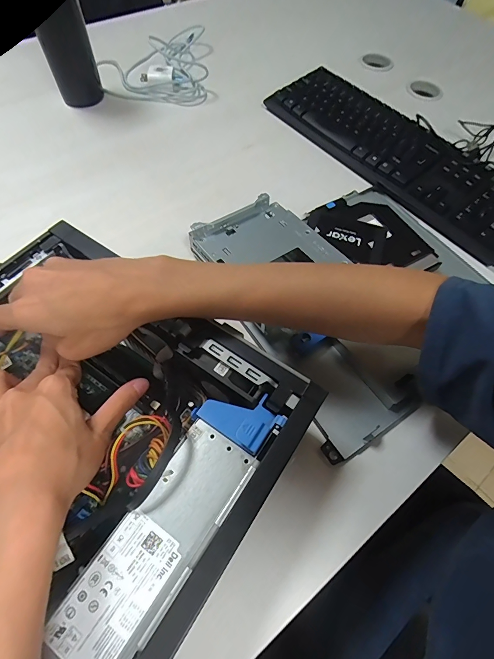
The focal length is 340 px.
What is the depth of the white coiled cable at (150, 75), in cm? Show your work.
Endpoints: (97, 66), (206, 66)
Real span ≈ 20.5 cm
Span in the image = 206 - 97 = 109 px
Distance from the camera = focal length × real span / span in the image = 340 × 20.5 / 109 = 63.9 cm
